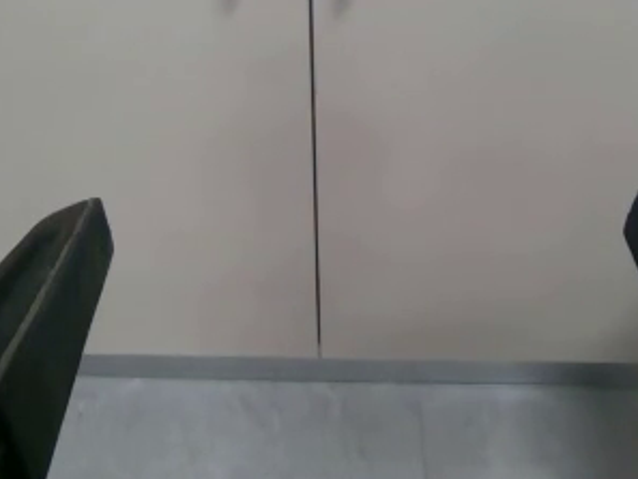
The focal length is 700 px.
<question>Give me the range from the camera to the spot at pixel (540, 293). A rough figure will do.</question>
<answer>0.67 m.</answer>
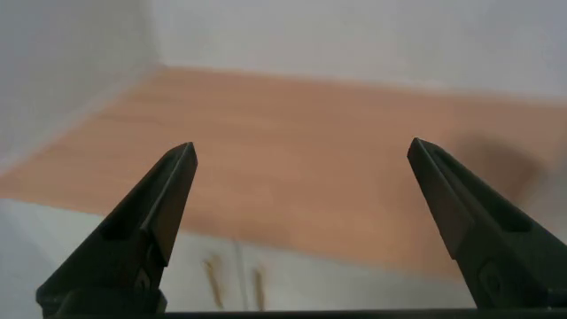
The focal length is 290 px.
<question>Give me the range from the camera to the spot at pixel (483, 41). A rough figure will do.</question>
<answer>0.66 m.</answer>
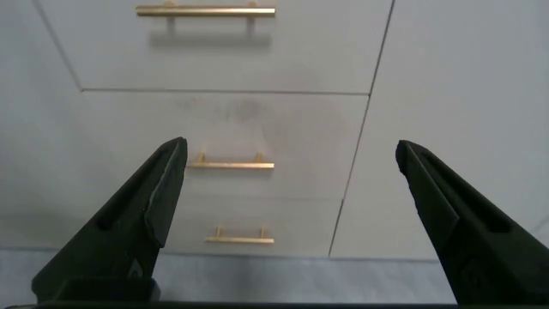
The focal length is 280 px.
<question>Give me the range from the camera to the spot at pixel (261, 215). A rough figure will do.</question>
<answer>0.59 m.</answer>
